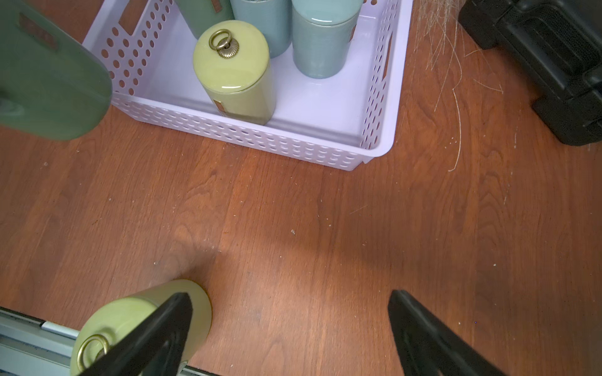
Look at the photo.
Input: Along the direction of approach, how far does the basket at pixel (331,126) lie ahead of the tips, in cm?
Output: Projected onto the approach axis, the distance from the fingertips to the basket at pixel (331,126) comes to 22.7cm.
Input: How far must the arm move sideways so the gripper is aligned with the basket at pixel (331,126), in cm?
Output: The horizontal offset in the image from the tool tip to the basket at pixel (331,126) is 5.2cm to the right.
Input: Please find the distance between the yellow-green canister at pixel (230,58) and the gripper's fingertips. In cm, please.
Output: Distance from the claw tips to the yellow-green canister at pixel (230,58) is estimated at 20.6cm.
